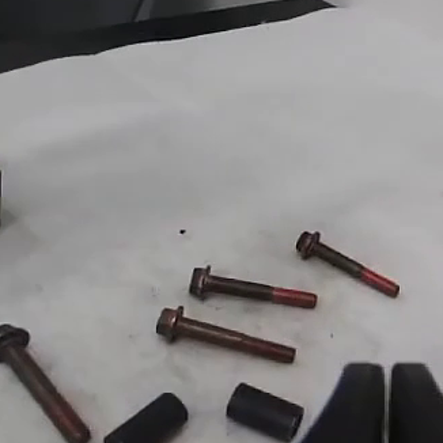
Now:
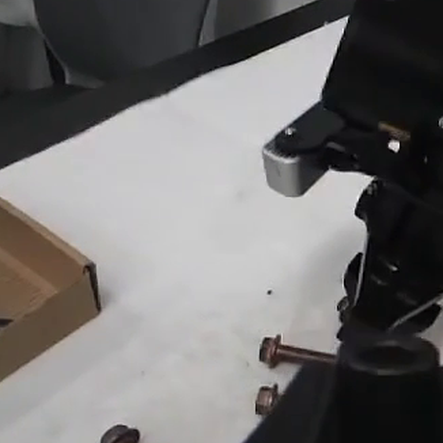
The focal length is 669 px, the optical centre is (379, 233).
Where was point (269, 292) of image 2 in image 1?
[182, 232]
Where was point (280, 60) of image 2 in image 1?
[215, 44]
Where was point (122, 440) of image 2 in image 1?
[9, 340]
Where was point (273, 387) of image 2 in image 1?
[178, 309]
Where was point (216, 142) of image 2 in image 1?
[141, 100]
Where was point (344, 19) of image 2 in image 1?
[282, 22]
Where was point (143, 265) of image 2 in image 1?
[50, 194]
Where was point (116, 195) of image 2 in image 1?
[28, 131]
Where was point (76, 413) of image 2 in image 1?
out of view
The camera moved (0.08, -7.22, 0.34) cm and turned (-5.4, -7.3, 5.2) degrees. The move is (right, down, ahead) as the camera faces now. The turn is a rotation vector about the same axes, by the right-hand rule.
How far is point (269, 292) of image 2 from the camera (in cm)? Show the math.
In image 1: (182, 232)
Lens distortion: small
With the camera's turn undone = (182, 232) rotated by (5.4, 7.3, -5.2) degrees = (269, 183)
Disparity in y = 183 − 292 = -109 px
Pixels from centre = 183 − 233 = -50 px
Depth = (focal length × move down − pixels from centre × move ahead) / disparity = (669 × (-7.22) − (-50) × 0.34) / (-109) = (-4830.18 − (-17)) / (-109) = -4813.18 / (-109) = 44.2 cm
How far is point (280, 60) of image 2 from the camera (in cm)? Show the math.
In image 1: (215, 44)
Lens distortion: small
With the camera's turn undone = (215, 44) rotated by (5.4, 7.3, -5.2) degrees = (280, -8)
Disparity in y = -8 − 60 = -68 px
Pixels from centre = -8 − 233 = -241 px
Depth = (focal length × move down − pixels from centre × move ahead) / disparity = (669 × (-7.22) − (-241) × 0.34) / (-68) = (-4830.18 − (-81.94)) / (-68) = -4748.24 / (-68) = 69.8 cm
